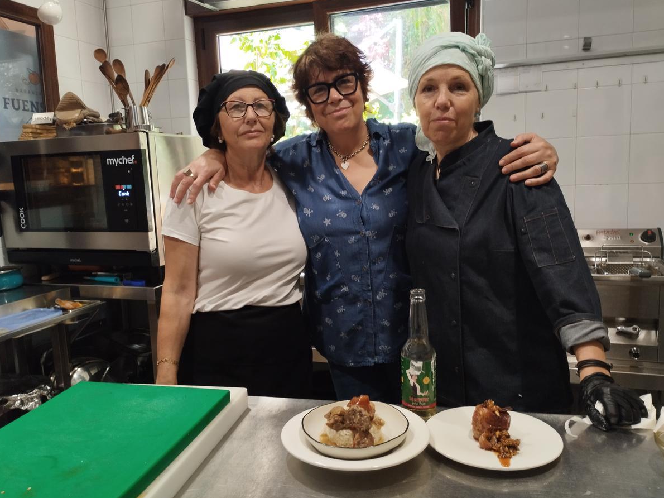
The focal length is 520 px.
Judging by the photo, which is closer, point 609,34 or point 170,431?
point 170,431

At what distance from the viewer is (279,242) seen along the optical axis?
55.5 inches

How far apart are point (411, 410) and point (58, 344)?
1.79 metres

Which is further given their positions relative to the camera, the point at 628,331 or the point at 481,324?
the point at 628,331

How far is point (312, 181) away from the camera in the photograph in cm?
146

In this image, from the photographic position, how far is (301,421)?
0.89 metres

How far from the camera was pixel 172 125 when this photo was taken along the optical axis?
2.90m

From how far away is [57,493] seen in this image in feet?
2.30

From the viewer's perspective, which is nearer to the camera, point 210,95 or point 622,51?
point 210,95

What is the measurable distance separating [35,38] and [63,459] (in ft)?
7.85

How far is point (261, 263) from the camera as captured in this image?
1.39 metres

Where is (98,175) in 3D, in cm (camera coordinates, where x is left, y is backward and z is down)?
(98, -217, -31)

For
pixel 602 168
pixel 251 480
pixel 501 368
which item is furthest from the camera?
pixel 602 168

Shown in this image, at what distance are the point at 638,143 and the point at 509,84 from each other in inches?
24.5

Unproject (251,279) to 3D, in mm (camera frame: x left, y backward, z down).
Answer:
(216, -1402, 84)

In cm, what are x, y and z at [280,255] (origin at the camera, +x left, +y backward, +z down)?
(14, -140, 2)

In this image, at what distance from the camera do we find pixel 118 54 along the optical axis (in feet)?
9.51

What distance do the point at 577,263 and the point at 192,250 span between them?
93 centimetres

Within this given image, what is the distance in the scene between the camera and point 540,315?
1118 millimetres

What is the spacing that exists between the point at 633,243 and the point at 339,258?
5.25 feet

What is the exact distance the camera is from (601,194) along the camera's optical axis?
2.38 m

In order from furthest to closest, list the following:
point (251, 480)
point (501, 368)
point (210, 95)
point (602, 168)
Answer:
point (602, 168)
point (210, 95)
point (501, 368)
point (251, 480)

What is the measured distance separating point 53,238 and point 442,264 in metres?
1.84
